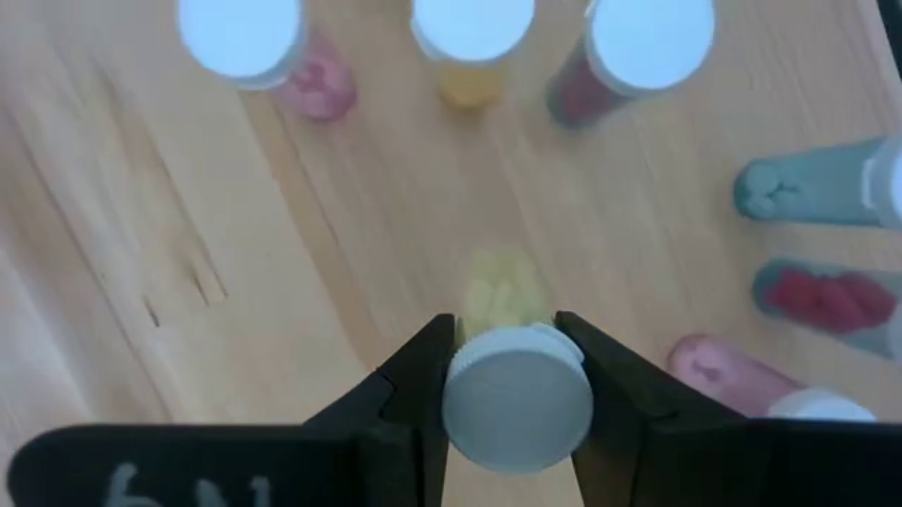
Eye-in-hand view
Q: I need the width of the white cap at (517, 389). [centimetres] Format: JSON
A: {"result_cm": 2.6}
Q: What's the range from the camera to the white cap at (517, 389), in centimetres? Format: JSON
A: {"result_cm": 7.8}
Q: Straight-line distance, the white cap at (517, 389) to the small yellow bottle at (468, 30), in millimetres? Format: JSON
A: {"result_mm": 73}
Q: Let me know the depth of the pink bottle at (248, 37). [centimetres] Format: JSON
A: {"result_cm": 9.7}
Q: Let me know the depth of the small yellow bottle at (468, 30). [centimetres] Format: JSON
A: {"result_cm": 9.6}
